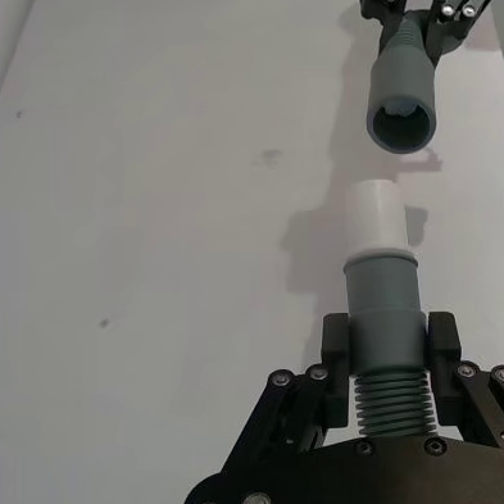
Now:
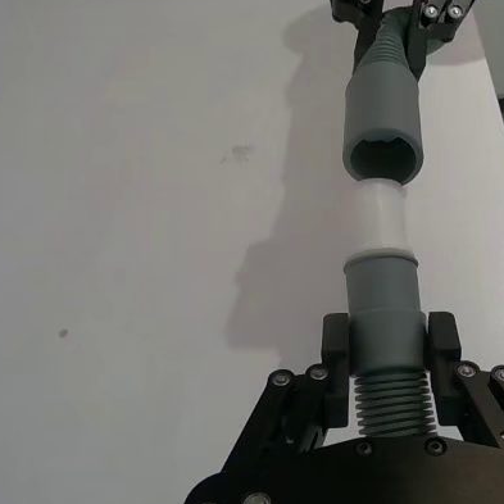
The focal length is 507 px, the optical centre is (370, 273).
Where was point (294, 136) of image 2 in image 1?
[320, 146]
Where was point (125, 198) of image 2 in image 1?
[164, 205]
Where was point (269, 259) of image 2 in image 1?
[296, 262]
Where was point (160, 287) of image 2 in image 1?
[196, 288]
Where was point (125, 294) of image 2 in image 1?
[163, 294]
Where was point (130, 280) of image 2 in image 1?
[168, 281]
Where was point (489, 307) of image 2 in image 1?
out of view
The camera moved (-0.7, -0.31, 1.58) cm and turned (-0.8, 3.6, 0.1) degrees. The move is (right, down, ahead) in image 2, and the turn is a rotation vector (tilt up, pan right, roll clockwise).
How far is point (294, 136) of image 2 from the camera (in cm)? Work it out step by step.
Match in image 1: (320, 146)
Lens distortion: small
With the camera's turn undone = (320, 146) rotated by (0.8, -3.6, -0.1) degrees = (287, 137)
Parallax in x = 287 - 294 = -7 px, too small to triangulate
Depth by eye ≈ 34.6 cm
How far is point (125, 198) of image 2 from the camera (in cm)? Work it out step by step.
Match in image 1: (164, 205)
Lens distortion: small
With the camera's turn undone = (164, 205) rotated by (0.8, -3.6, -0.1) degrees = (125, 196)
Parallax in y = 196 - 198 = -2 px, too small to triangulate
Depth by eye ≈ 32.8 cm
